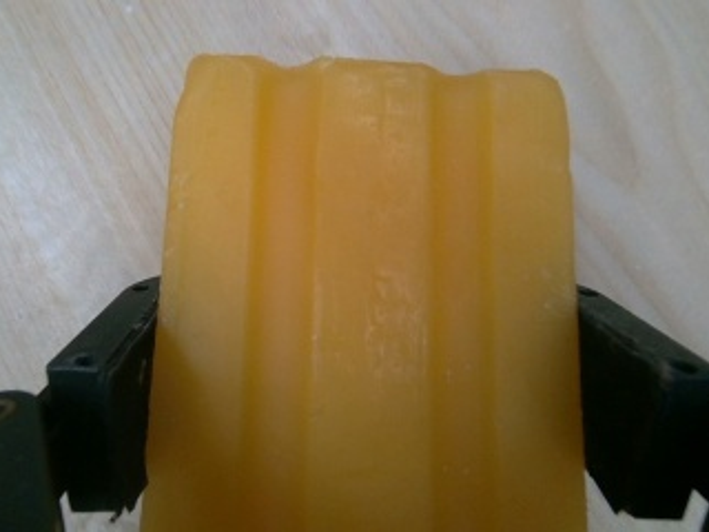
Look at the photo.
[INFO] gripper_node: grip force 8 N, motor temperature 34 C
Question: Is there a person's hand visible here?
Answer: No, there is no hand in view.

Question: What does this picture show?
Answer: A waxy-looking yellow-orange object with lengthwise grooves sits between two black gripper fingers, above a pale wood-grain surface.

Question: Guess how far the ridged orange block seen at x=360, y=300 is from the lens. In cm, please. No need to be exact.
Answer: 8 cm or so.

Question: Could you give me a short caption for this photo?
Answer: Grooved yellow-orange object between black gripper fingers

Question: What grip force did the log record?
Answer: 8 N

